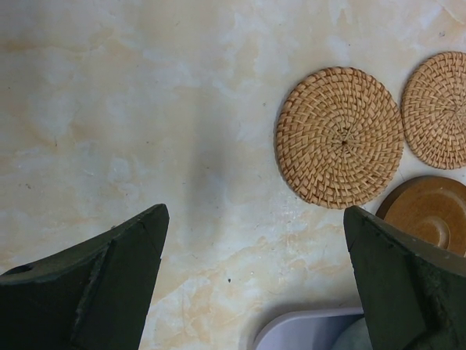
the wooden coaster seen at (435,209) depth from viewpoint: 10 inches
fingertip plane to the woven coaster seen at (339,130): 4 inches
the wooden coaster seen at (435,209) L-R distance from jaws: 6 inches to the right
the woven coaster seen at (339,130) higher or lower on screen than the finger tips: higher
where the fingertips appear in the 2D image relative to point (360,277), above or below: above
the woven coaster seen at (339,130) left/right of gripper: right
